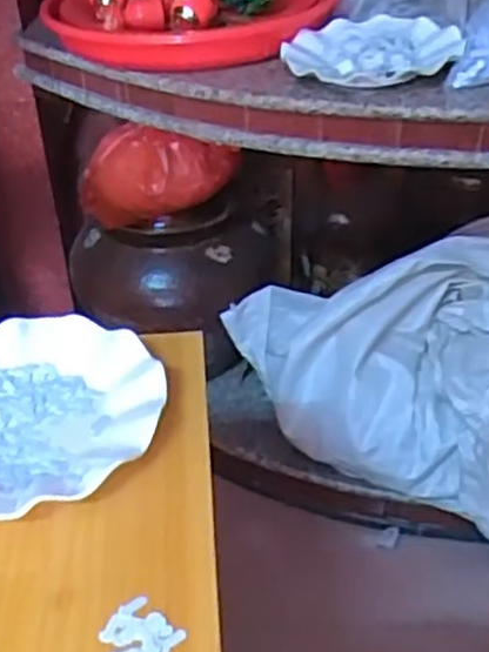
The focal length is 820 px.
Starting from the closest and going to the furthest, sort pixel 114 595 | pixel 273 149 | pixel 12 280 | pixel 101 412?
pixel 114 595
pixel 101 412
pixel 273 149
pixel 12 280

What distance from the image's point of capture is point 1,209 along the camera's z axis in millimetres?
1253

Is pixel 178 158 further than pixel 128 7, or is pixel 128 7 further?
pixel 178 158

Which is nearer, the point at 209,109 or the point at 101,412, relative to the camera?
the point at 101,412

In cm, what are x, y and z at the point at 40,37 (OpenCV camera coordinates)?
(-26.8, -38.0, 104.8)

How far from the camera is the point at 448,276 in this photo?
104.7 centimetres

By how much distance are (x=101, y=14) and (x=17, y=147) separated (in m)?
0.266

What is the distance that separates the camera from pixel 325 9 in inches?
35.65

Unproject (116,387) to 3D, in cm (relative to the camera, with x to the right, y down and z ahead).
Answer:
(-9.0, 4.3, 57.7)

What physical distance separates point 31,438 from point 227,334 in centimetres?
64.7

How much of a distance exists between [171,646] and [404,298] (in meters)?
0.686

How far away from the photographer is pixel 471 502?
3.215 feet

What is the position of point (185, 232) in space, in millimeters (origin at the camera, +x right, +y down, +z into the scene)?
(-82, -130, 1118)

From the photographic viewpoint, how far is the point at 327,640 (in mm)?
989

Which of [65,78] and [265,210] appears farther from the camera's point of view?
[265,210]

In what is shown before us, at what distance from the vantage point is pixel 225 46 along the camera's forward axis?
879 mm

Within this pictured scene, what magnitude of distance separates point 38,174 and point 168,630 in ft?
2.905

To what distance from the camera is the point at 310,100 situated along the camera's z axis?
80.7cm

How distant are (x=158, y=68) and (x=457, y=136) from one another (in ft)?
1.119

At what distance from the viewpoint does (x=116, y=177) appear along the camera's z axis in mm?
1085

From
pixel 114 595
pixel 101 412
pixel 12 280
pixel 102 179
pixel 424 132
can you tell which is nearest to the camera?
pixel 114 595

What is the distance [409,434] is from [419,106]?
1.318 ft

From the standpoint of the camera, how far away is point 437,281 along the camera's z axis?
1047 mm
